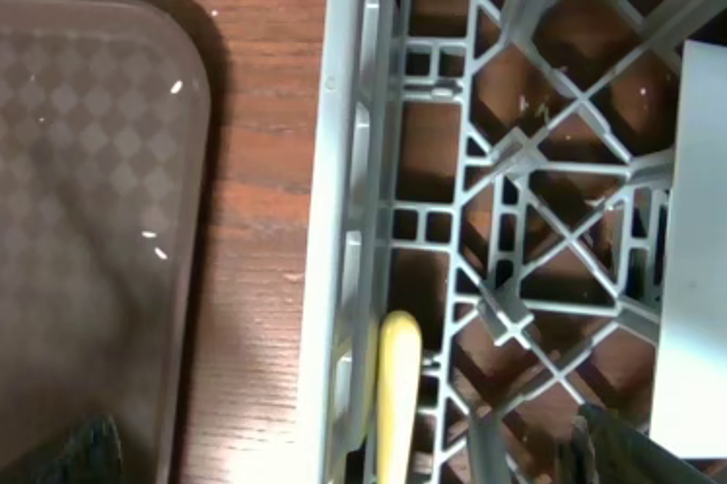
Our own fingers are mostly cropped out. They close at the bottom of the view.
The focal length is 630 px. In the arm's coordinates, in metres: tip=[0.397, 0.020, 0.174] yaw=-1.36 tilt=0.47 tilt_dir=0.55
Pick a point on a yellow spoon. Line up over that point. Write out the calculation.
Yellow spoon: pixel (401, 331)
Going straight down, the gripper lands at: (401, 327)
Error right in the image ≈ 0.000 m
Error up in the image ≈ -0.002 m
Image right, in the arm's axes = (cos(yaw), sin(yaw)) = (cos(-1.36), sin(-1.36)) = (0.209, -0.978)
Image up, in the arm's axes = (-sin(yaw), cos(yaw)) = (0.978, 0.209)
Move = error right * image right + error up * image up = 0.000 * (0.209, -0.978) + (-0.002) * (0.978, 0.209) = (-0.002, 0.000) m
Target = tip + move = (0.397, 0.020) + (-0.002, 0.000) = (0.395, 0.020) m
Length of the move = sqrt((-0.002)^2 + 0.000^2) = 0.002 m
Lined up before moving (within 0.02 m)? 0.002 < 0.02, so yes
